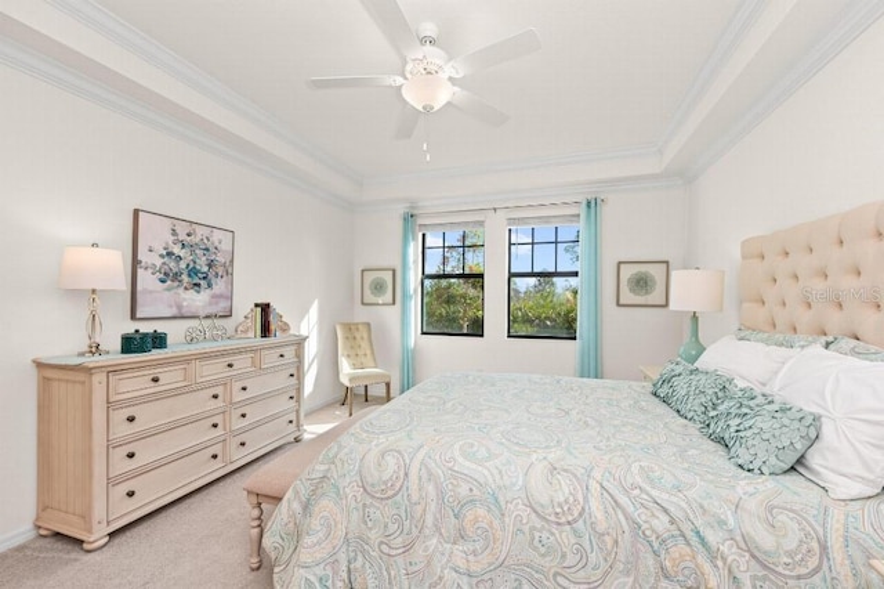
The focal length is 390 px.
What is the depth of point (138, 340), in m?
2.275
